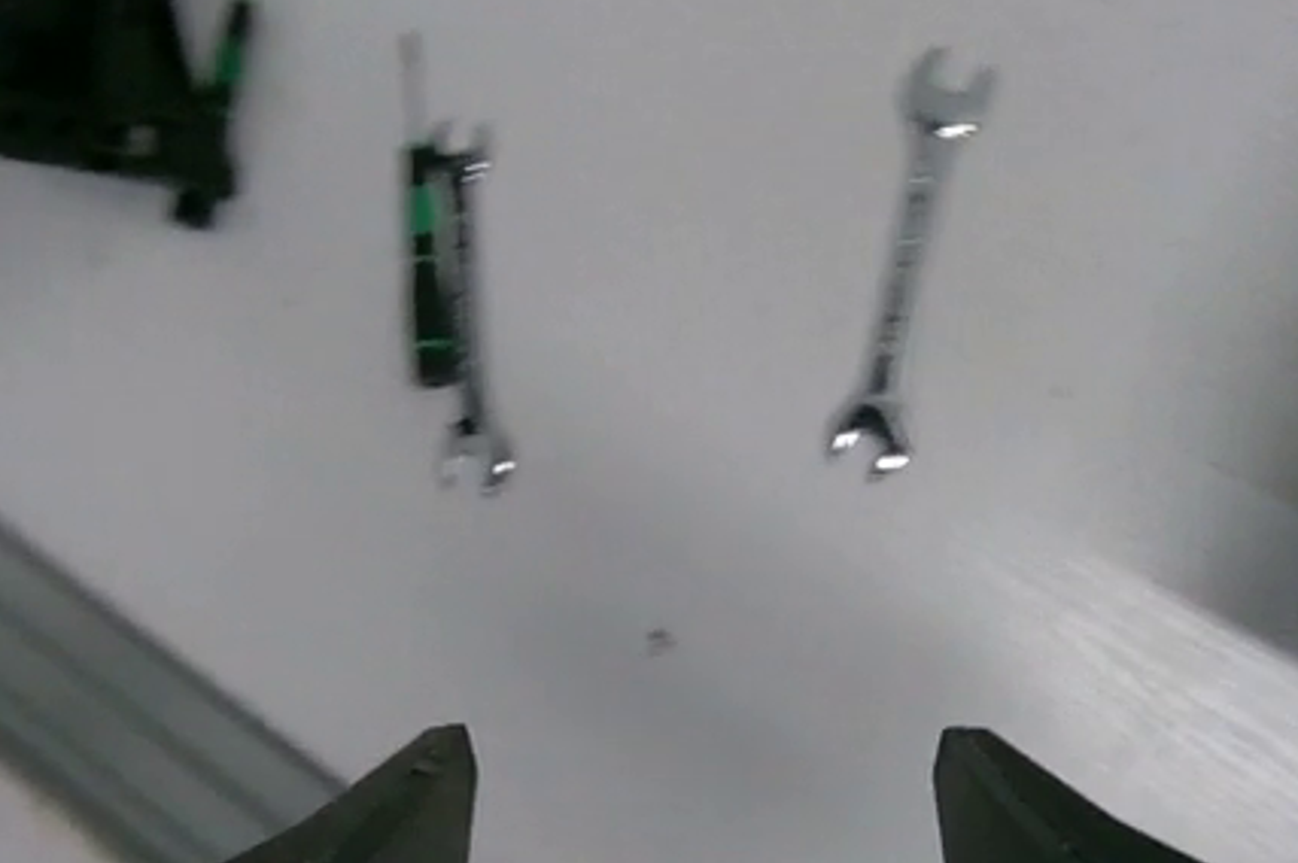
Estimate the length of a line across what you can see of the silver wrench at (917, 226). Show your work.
Physical size ≈ 13.2 cm
Edges: (869, 440), (949, 87)
Size in pixels = √((949 − 869)² + (440 − 87)²) = 362 px
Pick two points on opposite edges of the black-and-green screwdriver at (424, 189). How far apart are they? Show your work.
Physical size ≈ 14.4 cm
Edges: (417, 37), (435, 386)
Size in pixels = √((435 − 417)² + (386 − 37)²) = 349 px
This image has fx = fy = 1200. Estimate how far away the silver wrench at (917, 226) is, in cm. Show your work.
Depth = focal length × physical size / size in pixels = 1200 × 13.2 / 362 = 43.8 cm
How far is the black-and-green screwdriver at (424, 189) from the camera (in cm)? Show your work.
Depth = focal length × physical size / size in pixels = 1200 × 14.4 / 349 = 49.5 cm
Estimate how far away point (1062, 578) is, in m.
0.414
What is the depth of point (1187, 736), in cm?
40.2
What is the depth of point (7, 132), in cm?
40.7
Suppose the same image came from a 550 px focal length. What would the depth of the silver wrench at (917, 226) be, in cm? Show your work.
Depth = focal length × physical size / size in pixels = 550 × 13.2 / 362 = 20.1 cm
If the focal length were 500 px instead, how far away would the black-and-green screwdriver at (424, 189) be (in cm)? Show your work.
Depth = focal length × physical size / size in pixels = 500 × 14.4 / 349 = 20.6 cm
